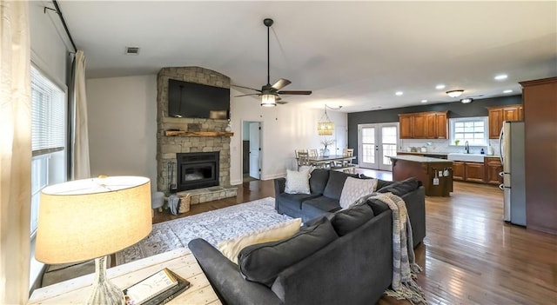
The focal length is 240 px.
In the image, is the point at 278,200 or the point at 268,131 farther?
the point at 268,131

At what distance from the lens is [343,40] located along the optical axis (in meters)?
3.44

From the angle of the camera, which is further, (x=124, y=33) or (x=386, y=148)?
(x=386, y=148)

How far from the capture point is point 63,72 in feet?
9.38

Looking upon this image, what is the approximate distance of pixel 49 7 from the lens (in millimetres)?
2117

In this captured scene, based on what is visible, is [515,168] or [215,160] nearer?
[515,168]

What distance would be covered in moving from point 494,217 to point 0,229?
5.75 metres

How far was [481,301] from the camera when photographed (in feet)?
6.73

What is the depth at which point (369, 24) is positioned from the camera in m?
2.96

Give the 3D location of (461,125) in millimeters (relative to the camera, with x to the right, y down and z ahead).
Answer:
(6017, -886, 7770)

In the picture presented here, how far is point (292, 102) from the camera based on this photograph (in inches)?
320

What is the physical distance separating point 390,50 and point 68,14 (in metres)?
4.08

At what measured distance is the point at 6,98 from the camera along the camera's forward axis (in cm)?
88

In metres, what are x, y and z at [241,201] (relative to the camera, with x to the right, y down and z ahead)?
(-0.82, 1.08, 5.27)

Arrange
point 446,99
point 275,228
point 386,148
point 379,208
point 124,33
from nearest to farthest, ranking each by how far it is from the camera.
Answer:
1. point 275,228
2. point 379,208
3. point 124,33
4. point 446,99
5. point 386,148

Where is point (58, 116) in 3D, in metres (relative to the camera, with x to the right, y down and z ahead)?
(-2.61, -0.42, 2.81)

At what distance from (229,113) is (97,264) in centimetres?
525

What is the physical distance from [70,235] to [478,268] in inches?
137

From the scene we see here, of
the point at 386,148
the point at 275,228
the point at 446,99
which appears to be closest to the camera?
the point at 275,228

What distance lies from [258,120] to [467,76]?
17.7 ft

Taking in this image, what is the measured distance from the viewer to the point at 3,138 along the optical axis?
2.80 ft

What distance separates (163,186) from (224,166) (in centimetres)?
147

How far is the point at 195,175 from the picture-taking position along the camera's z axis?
561 centimetres
